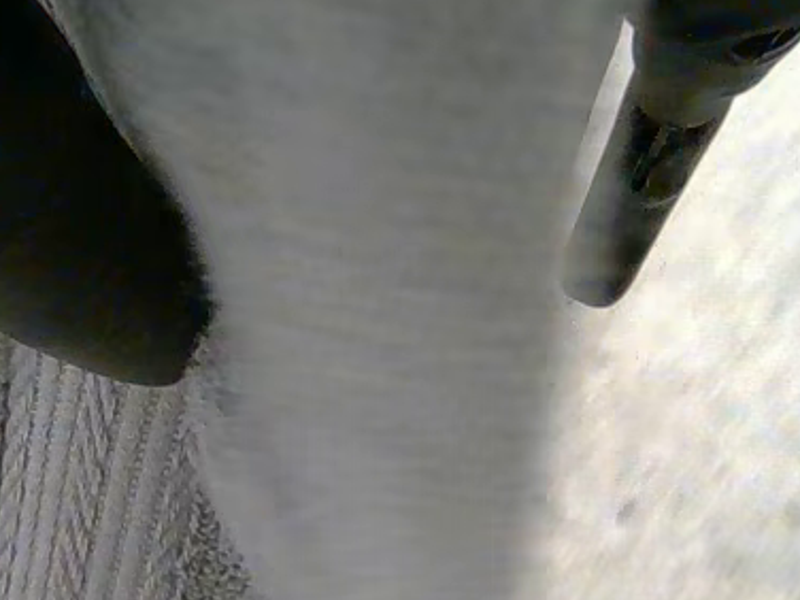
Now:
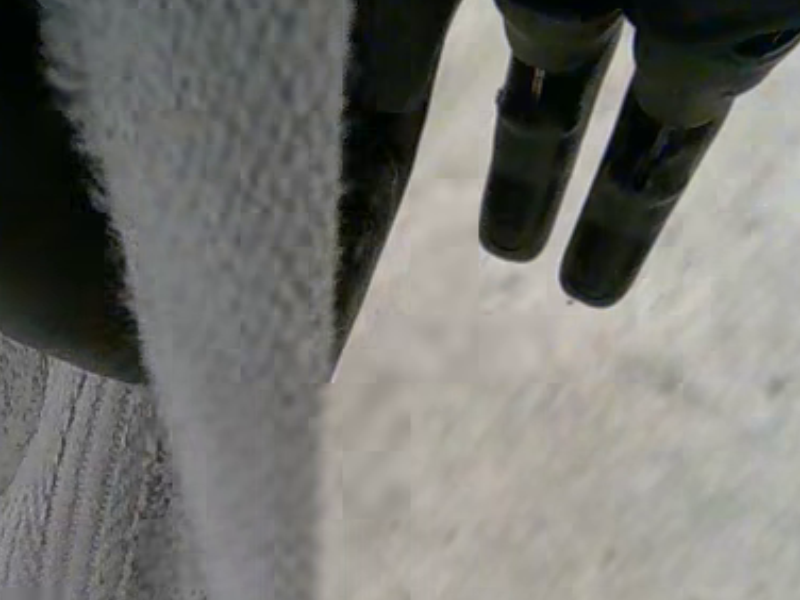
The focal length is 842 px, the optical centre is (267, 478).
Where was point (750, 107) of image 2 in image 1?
hidden
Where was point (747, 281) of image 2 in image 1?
[599, 411]
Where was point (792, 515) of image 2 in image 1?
out of view
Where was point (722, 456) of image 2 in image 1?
[579, 576]
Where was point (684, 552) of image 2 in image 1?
out of view
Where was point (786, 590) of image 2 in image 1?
out of view
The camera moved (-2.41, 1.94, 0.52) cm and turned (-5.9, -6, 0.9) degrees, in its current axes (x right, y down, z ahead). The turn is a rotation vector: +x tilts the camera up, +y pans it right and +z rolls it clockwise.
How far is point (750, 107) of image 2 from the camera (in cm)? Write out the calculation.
Match in image 1: hidden, so can't triangulate
Estimated depth ≈ 57.6 cm
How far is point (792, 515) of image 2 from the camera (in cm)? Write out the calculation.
Match in image 1: out of view, so can't triangulate
Estimated depth ≈ 52.3 cm
